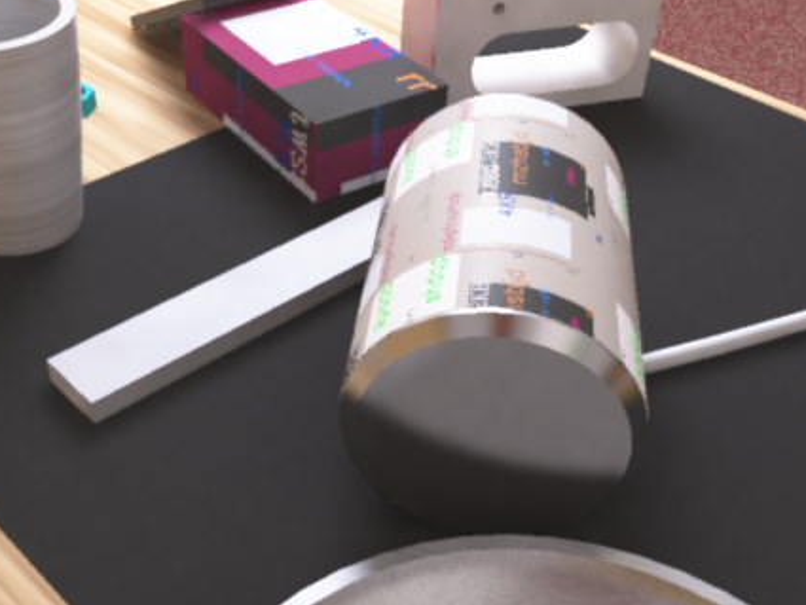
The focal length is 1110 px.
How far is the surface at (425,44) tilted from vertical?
Approx. 1°.
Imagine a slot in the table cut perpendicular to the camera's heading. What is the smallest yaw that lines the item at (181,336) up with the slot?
Approx. 45°.
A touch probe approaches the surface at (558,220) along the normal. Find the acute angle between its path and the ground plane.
Approx. 71°.
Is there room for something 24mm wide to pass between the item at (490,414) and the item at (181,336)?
Nope.
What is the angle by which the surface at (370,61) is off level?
Approx. 0°.
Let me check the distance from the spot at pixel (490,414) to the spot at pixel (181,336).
Approx. 115mm.
